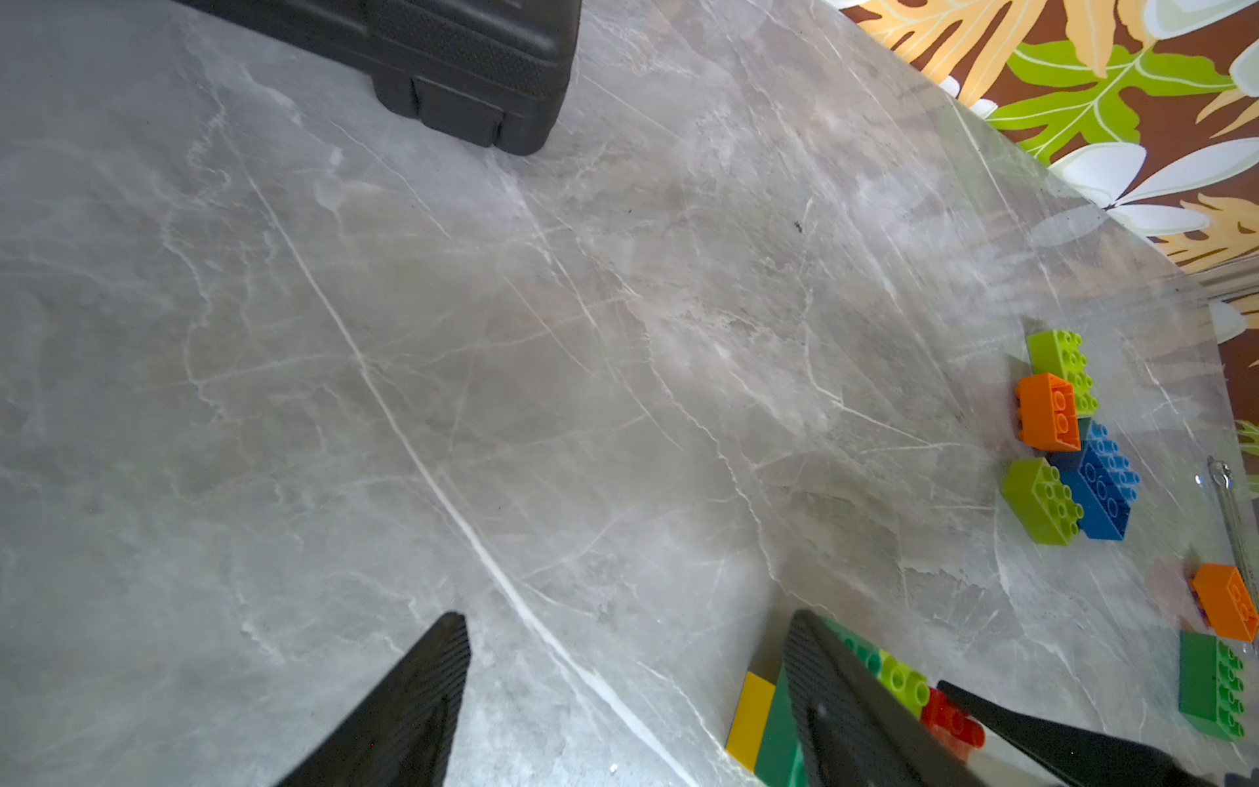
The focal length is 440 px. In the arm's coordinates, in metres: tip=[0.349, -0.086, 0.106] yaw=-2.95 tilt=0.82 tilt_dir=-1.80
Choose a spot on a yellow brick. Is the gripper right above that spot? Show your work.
Yellow brick: pixel (749, 712)
Spot straight below the gripper: (533, 582)
Gap right in the image: about 0.097 m
Gap up in the image: about -0.055 m
Image right, in the arm's axes = (cos(yaw), sin(yaw)) = (cos(-2.95), sin(-2.95)) = (-0.982, -0.190)
Image up, in the arm's axes = (-sin(yaw), cos(yaw)) = (0.190, -0.982)
Move = gap right * image right + gap up * image up = 0.097 * (-0.982, -0.190) + (-0.055) * (0.190, -0.982) = (-0.106, 0.036) m
Goal = tip + move = (0.349, -0.086) + (-0.106, 0.036) = (0.243, -0.050) m
Length of the move = sqrt((-0.106)^2 + 0.036^2) = 0.112 m
Lined up (within 0.02 m)? 0.112 >= 0.02, so no
